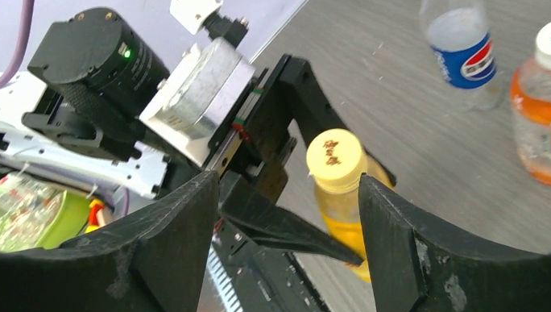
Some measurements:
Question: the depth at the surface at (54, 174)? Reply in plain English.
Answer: The surface at (54, 174) sits 72.4 centimeters from the camera.

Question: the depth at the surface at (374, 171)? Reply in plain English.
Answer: The surface at (374, 171) sits 21.4 centimeters from the camera.

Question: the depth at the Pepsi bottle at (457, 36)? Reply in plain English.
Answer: The Pepsi bottle at (457, 36) sits 32.6 centimeters from the camera.

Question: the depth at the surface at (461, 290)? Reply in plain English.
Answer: The surface at (461, 290) sits 5.7 centimeters from the camera.

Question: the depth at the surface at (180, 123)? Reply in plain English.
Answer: The surface at (180, 123) sits 15.9 centimeters from the camera.

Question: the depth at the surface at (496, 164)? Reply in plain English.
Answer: The surface at (496, 164) sits 40.3 centimeters from the camera.

